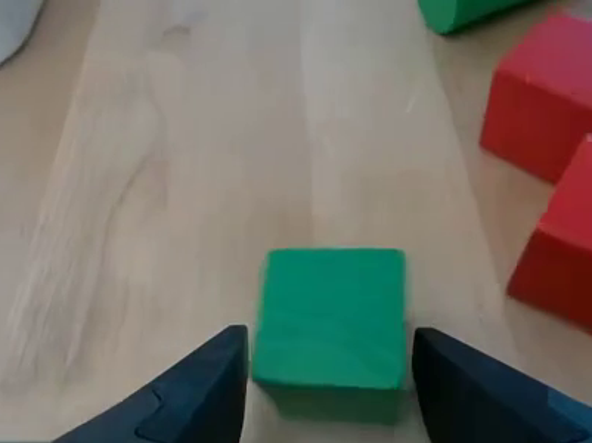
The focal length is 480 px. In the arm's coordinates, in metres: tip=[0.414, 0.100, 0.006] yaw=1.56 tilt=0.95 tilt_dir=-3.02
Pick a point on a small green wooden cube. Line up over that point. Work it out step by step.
Small green wooden cube: pixel (331, 316)
Going straight down, the gripper lands at: (336, 354)
Gap right in the picture ≈ 0.001 m
Gap up in the picture ≈ -0.001 m
Picture right, in the arm's axes = (cos(yaw), sin(yaw)) = (cos(1.56), sin(1.56)) = (0.011, 1.000)
Picture up, in the arm's axes = (-sin(yaw), cos(yaw)) = (-1.000, 0.011)
Move = gap right × picture right + gap up × picture up = 0.001 × (0.011, 1.000) + (-0.001) × (-1.000, 0.011) = (0.001, 0.001) m
Target = tip + move = (0.414, 0.100) + (0.001, 0.001) = (0.415, 0.101) m
Distance to move = √(0.001² + 0.001²) = 0.001 m
Lined up before moving (within 0.02 m)? 0.001 < 0.02, so yes
